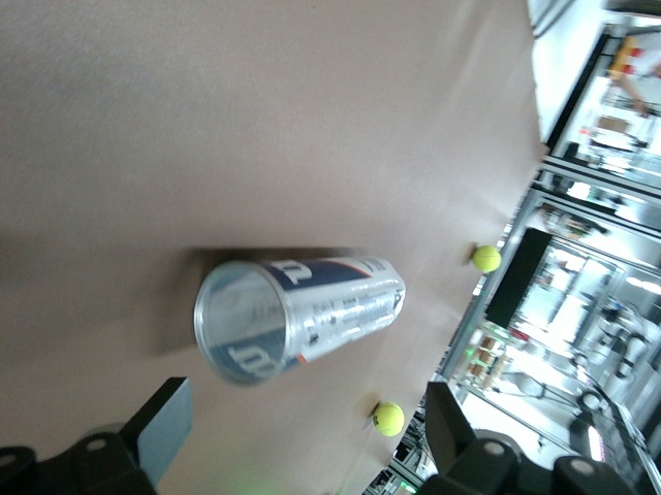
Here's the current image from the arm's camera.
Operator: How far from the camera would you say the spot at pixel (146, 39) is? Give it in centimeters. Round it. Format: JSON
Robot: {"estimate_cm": 16}
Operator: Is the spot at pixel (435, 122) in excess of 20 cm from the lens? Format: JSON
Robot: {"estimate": true}
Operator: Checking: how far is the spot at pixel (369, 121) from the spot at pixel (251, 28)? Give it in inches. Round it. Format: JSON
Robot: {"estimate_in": 6}
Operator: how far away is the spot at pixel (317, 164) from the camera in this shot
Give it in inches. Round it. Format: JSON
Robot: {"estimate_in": 12}
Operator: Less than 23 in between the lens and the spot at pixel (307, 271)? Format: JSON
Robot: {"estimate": true}
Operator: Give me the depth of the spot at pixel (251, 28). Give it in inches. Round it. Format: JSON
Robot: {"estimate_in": 8}
